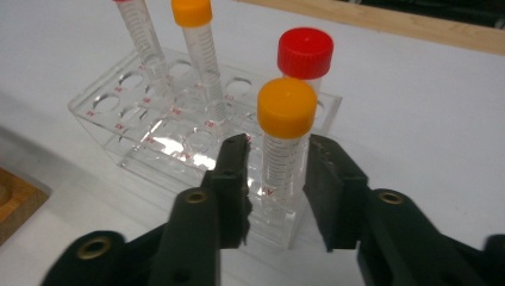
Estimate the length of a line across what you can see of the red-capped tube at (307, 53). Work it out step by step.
Real span ≈ 2.0 cm
Endpoints: (277, 48), (331, 57)
Span in the image = √((331 − 277)² + (57 − 48)²) = 55 px
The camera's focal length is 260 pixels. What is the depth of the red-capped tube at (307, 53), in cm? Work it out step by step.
Distance from the camera = focal length × real span ÷ span in the image = 260 × 2.0 ÷ 55 = 9.5 cm
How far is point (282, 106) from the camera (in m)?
0.07
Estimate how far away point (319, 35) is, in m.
0.10
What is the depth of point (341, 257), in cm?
16.9
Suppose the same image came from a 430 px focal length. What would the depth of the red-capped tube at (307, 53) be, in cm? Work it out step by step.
Distance from the camera = focal length × real span ÷ span in the image = 430 × 2.0 ÷ 55 = 15.6 cm
